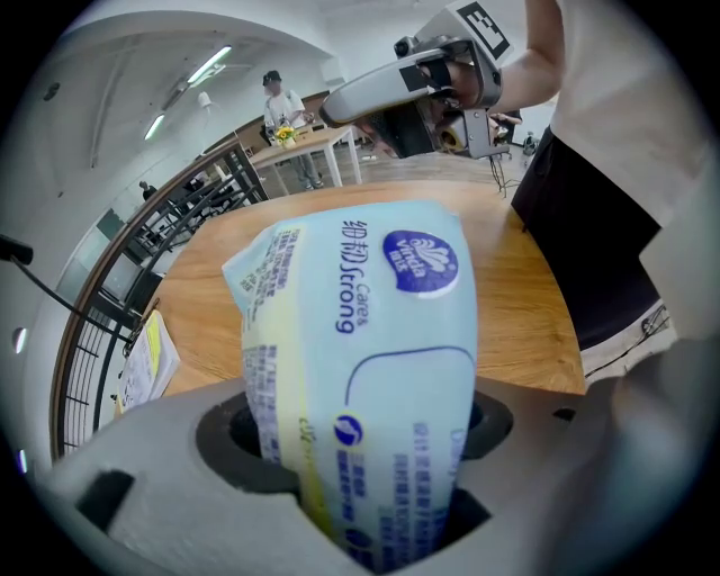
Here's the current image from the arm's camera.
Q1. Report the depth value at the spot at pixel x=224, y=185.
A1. Maybe 85 centimetres.

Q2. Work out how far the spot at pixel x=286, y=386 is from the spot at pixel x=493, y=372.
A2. They're about 20 centimetres apart.

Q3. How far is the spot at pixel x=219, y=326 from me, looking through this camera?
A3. Depth: 22 centimetres.

